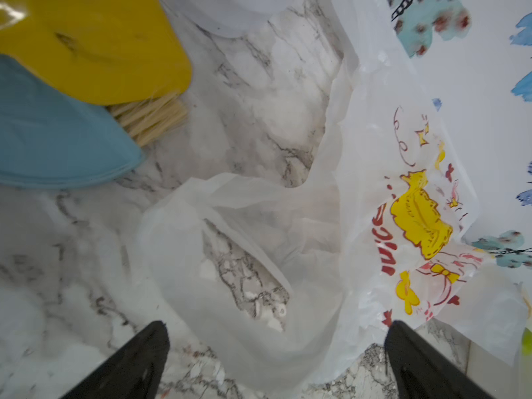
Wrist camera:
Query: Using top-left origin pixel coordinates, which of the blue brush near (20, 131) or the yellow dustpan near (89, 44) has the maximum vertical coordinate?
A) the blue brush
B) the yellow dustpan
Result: A
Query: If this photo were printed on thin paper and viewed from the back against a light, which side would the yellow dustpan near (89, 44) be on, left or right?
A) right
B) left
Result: A
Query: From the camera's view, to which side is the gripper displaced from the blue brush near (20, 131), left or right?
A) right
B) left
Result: A
